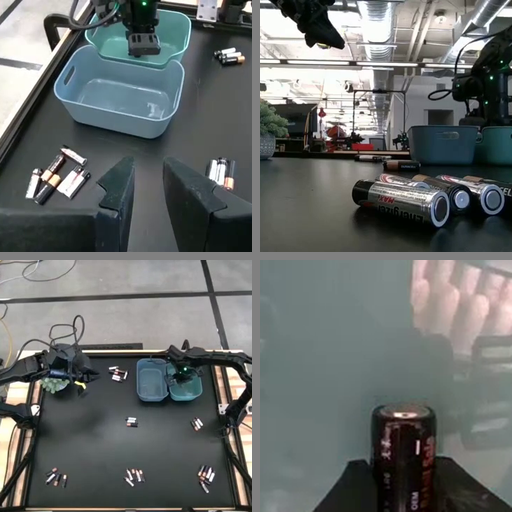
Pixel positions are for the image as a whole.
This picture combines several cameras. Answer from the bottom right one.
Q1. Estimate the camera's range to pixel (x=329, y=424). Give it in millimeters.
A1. It's roughly 107 mm from the lens.

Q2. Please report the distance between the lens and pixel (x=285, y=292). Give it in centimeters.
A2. I'd estimate 9.8 cm.

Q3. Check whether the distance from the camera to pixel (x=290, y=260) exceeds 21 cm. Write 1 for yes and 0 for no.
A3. 0

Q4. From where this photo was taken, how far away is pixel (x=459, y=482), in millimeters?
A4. Maybe 91 mm.

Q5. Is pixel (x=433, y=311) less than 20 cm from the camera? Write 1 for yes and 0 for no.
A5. 1

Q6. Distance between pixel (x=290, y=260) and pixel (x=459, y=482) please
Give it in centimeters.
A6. Best guess: 5.6 cm.

